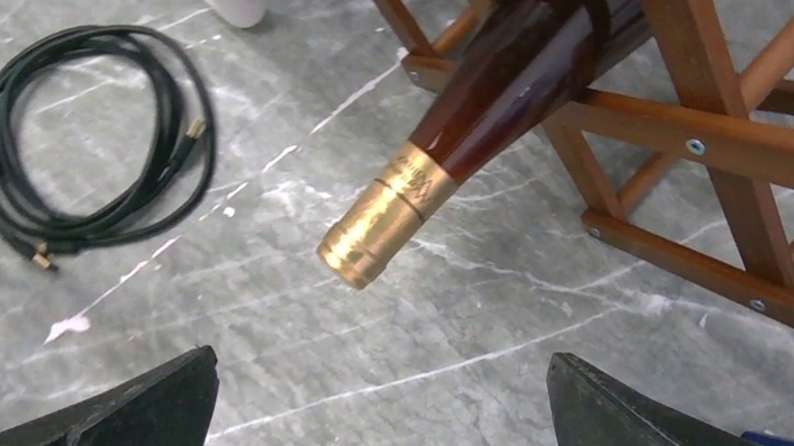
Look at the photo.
How far does the hand need to go straight ahead to be even with the bottle at [497, 77]?
(a) 24.7 cm (b) 13.2 cm (c) 7.0 cm
b
Which way, and how far, should the hand shift sideways to be centered on the bottle at [497, 77]?
(a) right by 4.4 cm (b) left by 4.4 cm
a
